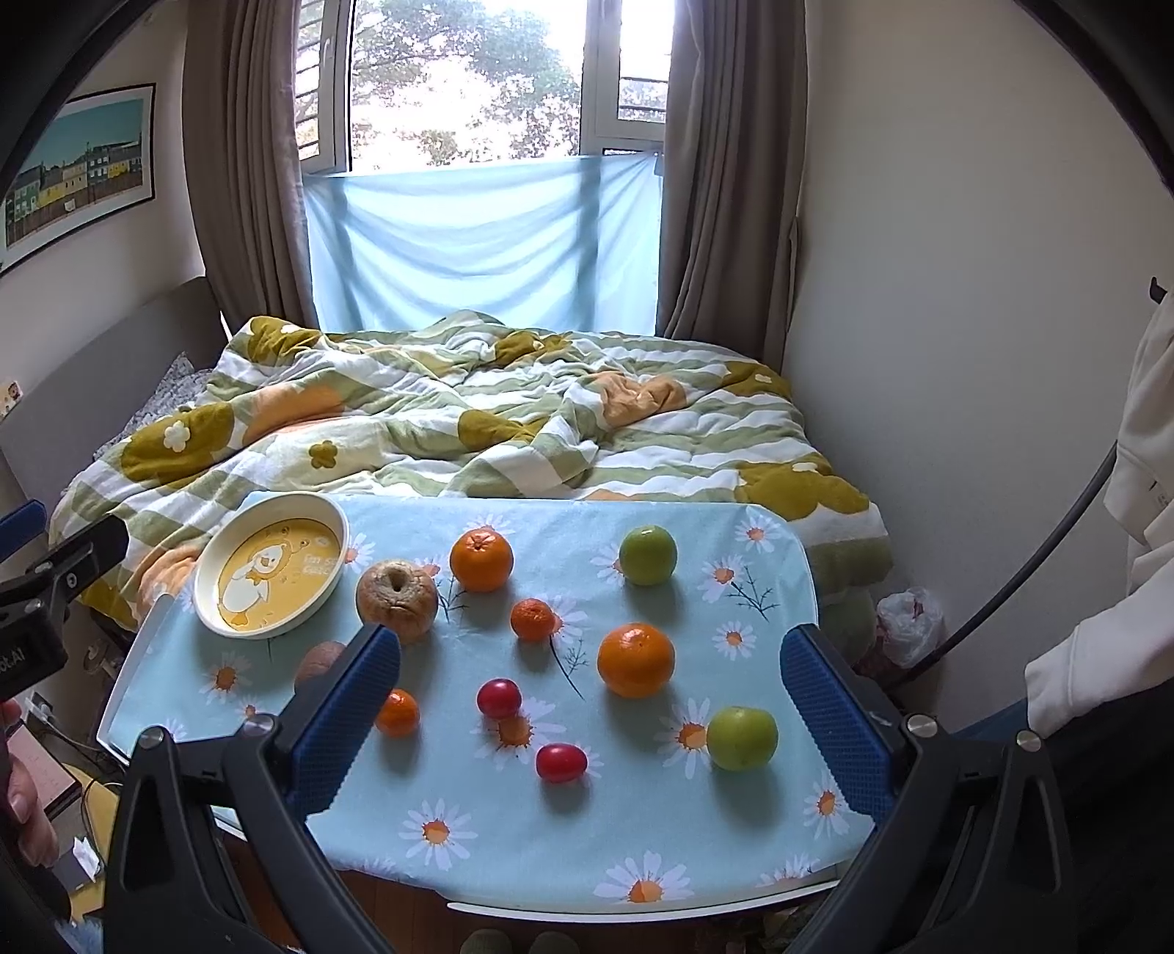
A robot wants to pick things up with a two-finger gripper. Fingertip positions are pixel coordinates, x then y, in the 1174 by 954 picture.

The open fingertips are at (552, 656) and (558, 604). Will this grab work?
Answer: No

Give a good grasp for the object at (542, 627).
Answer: [[501, 631], [565, 624]]

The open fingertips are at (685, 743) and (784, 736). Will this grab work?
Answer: Yes

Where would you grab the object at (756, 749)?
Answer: [[731, 704], [743, 783]]

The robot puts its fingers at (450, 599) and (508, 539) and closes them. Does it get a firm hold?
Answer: Yes

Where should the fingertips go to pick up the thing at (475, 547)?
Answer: [[442, 578], [524, 561]]

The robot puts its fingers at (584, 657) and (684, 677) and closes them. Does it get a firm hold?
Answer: Yes

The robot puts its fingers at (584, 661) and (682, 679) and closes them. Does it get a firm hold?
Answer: Yes

